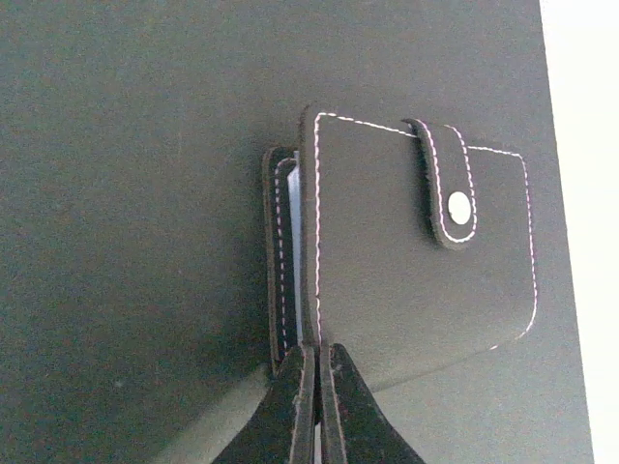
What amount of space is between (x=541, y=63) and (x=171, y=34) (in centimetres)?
22.7

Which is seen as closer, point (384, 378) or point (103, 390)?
point (103, 390)

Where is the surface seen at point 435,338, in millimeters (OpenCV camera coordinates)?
(41, 33, 119)

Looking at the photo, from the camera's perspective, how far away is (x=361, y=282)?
10.4 centimetres

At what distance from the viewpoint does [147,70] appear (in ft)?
0.305

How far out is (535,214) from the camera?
0.216 m

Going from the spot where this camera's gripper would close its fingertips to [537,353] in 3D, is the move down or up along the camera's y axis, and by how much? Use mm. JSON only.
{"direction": "down", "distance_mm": 34}

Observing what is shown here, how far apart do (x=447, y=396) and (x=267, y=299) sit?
0.101 metres

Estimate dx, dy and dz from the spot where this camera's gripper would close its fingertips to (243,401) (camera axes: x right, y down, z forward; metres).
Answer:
(-0.020, 0.014, 0.011)

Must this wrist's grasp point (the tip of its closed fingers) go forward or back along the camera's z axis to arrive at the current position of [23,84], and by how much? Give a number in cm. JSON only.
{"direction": "back", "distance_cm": 1.7}

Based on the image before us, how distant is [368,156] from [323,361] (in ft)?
0.193

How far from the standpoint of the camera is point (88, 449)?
0.277 feet

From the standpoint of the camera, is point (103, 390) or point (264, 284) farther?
point (264, 284)

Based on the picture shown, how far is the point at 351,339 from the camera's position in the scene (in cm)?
10.0

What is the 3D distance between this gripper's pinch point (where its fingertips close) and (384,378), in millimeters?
24

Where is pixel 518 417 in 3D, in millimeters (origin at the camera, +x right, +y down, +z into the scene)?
(111, 96, 195)

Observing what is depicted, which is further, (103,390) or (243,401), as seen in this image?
(243,401)

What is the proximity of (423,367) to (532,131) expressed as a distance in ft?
0.561

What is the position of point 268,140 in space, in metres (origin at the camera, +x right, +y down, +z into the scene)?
(-0.011, -0.028, 0.114)

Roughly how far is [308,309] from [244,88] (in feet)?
0.213

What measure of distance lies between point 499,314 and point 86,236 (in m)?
0.136

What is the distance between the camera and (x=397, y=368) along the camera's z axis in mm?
109

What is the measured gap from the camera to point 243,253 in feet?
0.353

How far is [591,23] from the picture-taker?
0.246m

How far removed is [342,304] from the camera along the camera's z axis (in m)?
0.100
